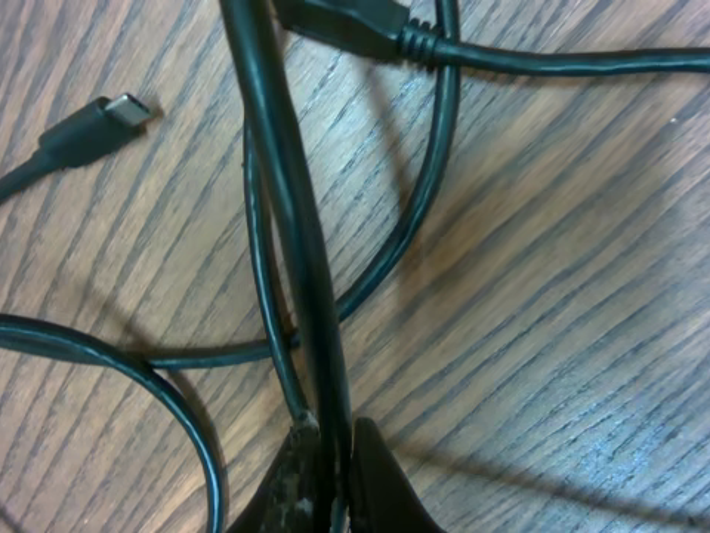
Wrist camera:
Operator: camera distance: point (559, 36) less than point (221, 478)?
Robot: Yes
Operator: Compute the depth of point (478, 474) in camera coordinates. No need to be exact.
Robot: Approximately 5 in
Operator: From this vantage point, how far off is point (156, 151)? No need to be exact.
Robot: Approximately 5 in
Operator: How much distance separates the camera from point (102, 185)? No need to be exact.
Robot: Approximately 5 in
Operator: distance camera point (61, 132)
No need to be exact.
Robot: Approximately 5 in
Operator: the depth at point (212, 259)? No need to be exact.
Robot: Approximately 5 in
